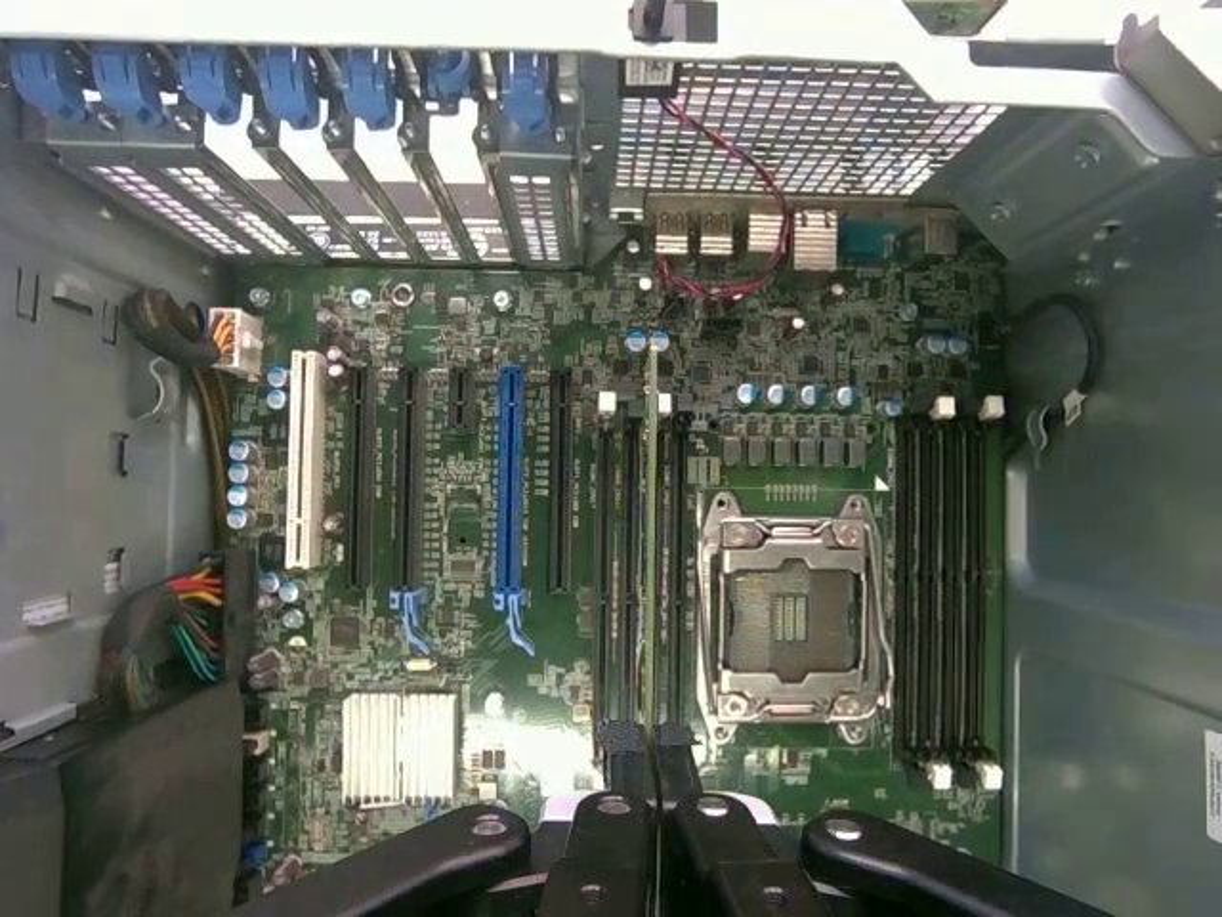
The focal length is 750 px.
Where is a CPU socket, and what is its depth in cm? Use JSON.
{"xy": [795, 650], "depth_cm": 30.8}
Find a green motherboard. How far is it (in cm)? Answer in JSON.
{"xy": [760, 400], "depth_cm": 31.4}
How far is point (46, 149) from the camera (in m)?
0.21
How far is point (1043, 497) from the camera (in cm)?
29.6
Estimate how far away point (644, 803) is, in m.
0.10
